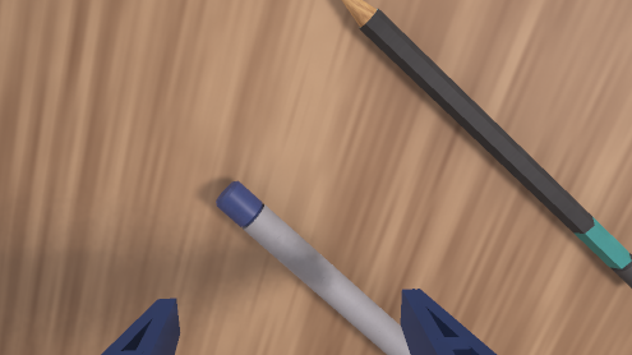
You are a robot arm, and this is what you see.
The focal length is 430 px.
Q: How far sideways must you move the gripper to be aligned with the pencil located at 496,141 (cm)? Leave out the unit. Positive means right.
A: 6.1
Q: Give the along-axis distance from the fingertip plane to the pencil located at 496,141. Use cm. Leave out the unit.
A: 2.5
Q: Given the gripper's current pointing direction, how far ahead of the fingertips is the pen located at 316,272 (cm)? Leave out the unit.
A: 2.3
Q: is it lined up with the pen located at 316,272 within 2.1 centimeters or not
A: yes
